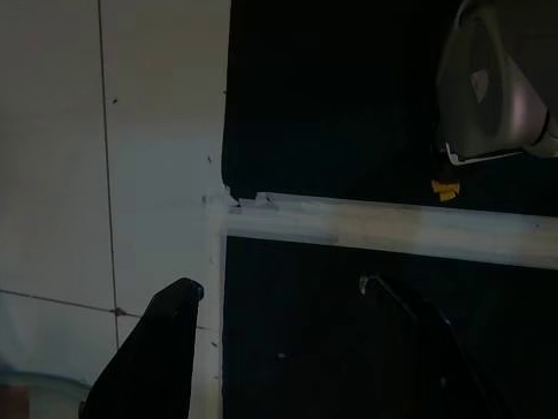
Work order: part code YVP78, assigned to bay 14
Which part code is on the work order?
YVP78
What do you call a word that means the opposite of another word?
An antonym
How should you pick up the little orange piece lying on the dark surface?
Close your fingertips on it gently and lift slowly, since it looks small and light.
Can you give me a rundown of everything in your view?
My two dark gripper fingers reach in from the bottom of a dimly lit view. On the left is a pale tiled surface, and on the right is a dark area crossed by a whitish strip. A greyish rounded object sits at the upper right, with a small orange-yellow scrap near it.
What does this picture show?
It shows two dark gripper fingers over pale tiles and a dark surface with a whitish strip across it, with part of a grey rounded object at the upper right.
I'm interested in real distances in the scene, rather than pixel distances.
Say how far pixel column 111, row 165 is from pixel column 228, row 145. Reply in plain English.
About 7.7 inches apart.
